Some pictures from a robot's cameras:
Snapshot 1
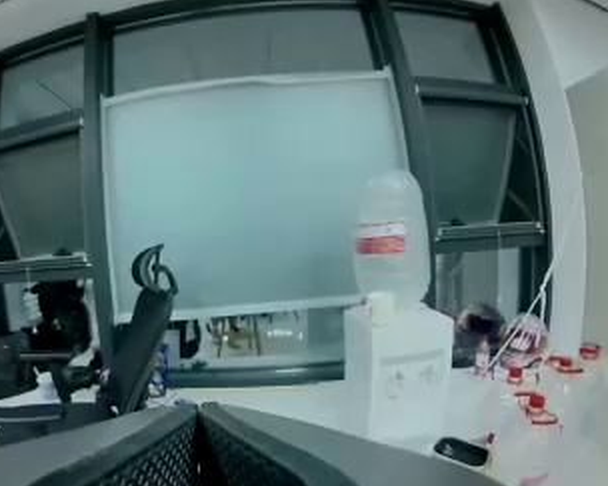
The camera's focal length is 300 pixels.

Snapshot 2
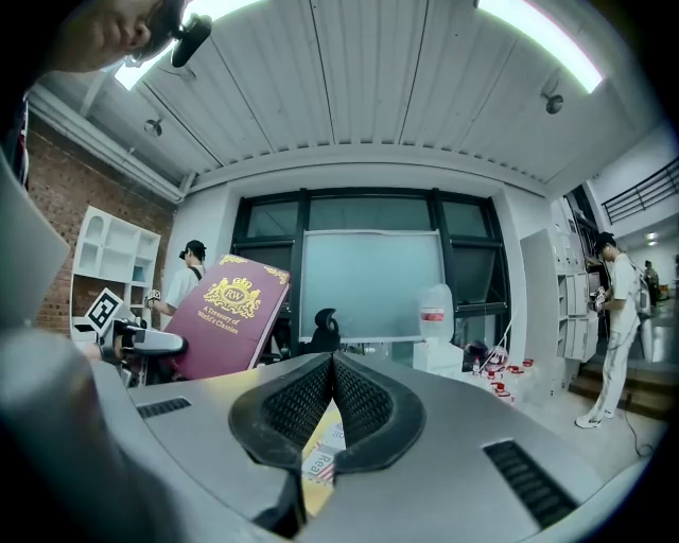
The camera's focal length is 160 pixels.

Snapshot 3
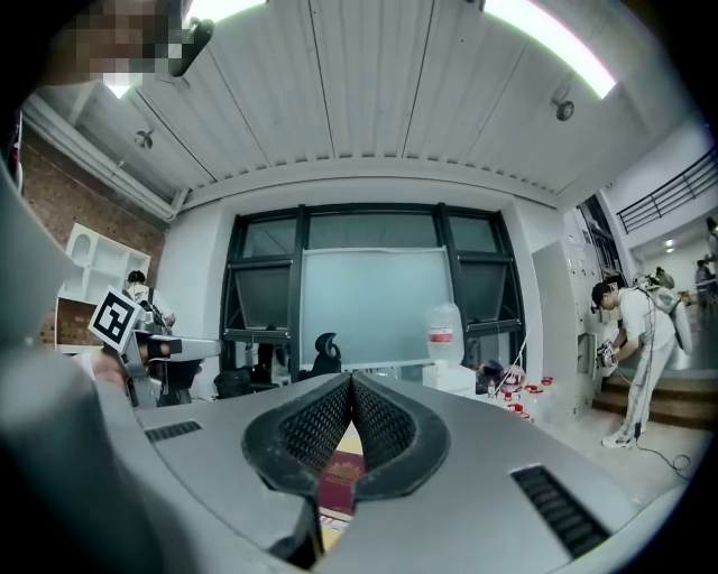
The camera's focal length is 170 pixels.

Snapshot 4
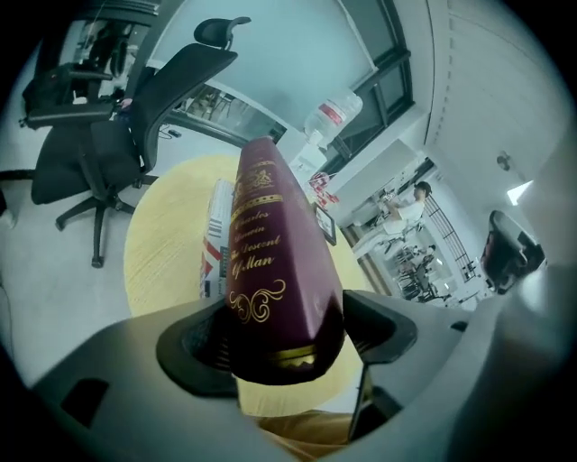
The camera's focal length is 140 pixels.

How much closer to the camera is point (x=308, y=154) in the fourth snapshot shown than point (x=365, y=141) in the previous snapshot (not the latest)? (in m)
0.4 m.
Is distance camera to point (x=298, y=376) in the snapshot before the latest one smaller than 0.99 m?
Nope.
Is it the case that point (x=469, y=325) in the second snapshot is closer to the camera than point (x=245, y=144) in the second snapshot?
Nope.
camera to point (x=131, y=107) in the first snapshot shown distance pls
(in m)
1.4 m.
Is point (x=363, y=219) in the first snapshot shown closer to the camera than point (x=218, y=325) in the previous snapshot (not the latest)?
Yep.
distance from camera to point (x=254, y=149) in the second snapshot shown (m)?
1.5 m.
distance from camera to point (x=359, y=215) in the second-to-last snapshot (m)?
1.9 m.
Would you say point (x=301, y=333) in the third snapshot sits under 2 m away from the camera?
Yep.
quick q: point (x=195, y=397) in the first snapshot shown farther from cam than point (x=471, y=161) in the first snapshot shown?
Nope.
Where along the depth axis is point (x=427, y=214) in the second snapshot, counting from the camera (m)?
1.8 m.
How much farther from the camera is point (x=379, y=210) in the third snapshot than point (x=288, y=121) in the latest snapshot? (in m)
0.7 m.
